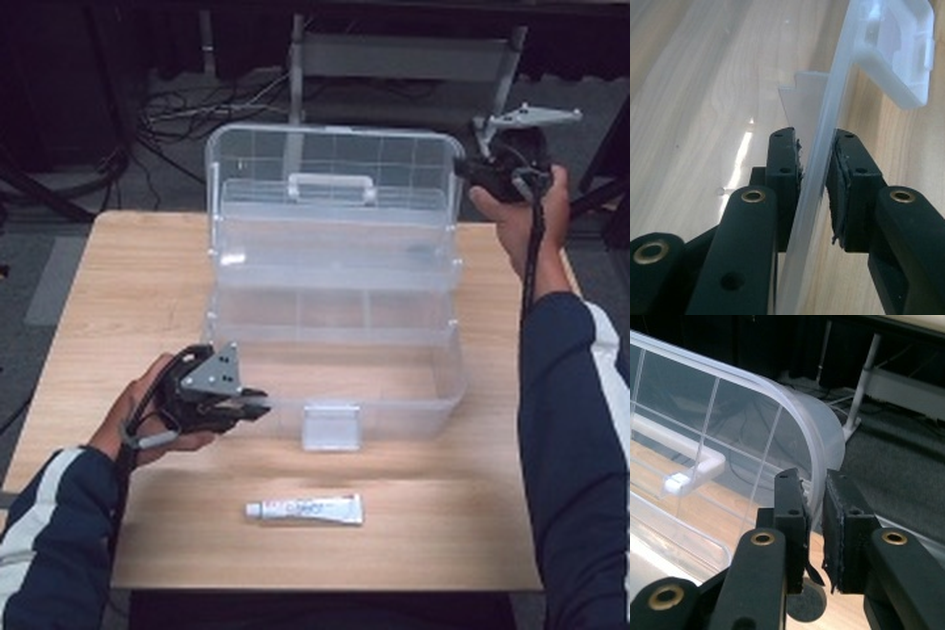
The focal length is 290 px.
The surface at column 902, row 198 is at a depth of 8 cm.
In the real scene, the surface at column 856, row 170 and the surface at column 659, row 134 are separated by 18 cm, point to point.
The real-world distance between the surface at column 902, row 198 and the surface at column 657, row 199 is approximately 17 cm.
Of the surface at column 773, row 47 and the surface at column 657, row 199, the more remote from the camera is the surface at column 773, row 47.
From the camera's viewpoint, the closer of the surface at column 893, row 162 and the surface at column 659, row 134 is the surface at column 893, row 162.
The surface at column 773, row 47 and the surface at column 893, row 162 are 14 cm apart.
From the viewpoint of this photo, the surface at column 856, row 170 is 8 cm away.
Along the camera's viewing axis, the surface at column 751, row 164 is 20 cm out.
